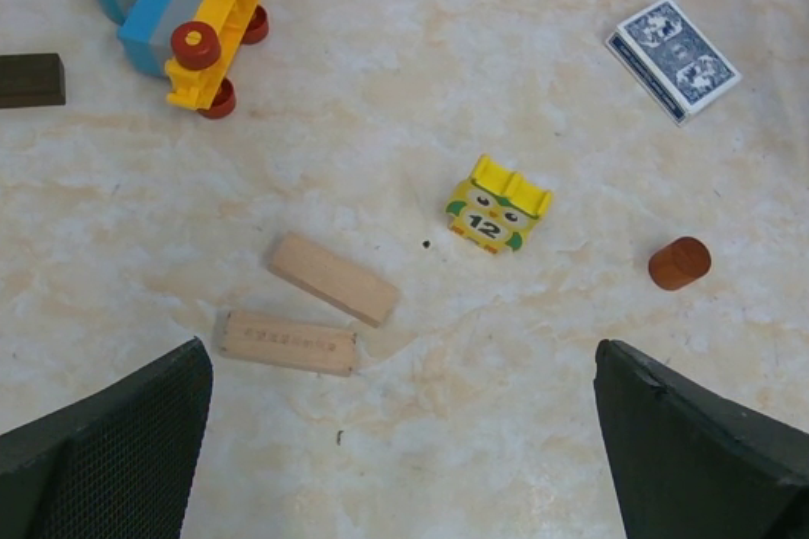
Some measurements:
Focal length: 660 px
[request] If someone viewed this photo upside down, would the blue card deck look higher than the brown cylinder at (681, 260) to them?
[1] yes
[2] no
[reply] 2
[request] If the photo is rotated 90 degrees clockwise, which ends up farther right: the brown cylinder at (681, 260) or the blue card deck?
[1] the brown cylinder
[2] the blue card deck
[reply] 2
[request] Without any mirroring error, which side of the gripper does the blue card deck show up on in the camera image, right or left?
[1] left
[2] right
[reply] 2
